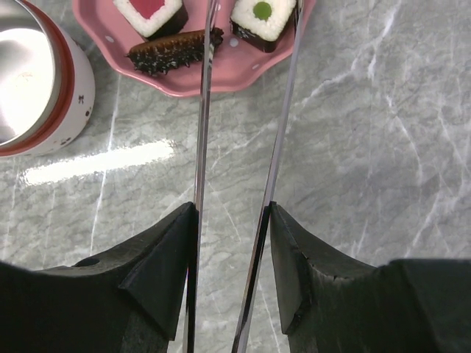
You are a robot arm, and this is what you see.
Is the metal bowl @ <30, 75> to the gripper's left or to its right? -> left
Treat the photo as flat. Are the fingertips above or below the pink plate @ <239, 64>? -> below
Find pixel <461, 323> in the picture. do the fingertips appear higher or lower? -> higher
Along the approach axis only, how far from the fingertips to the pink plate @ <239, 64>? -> approximately 14.4 cm
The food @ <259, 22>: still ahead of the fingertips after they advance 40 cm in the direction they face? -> nope
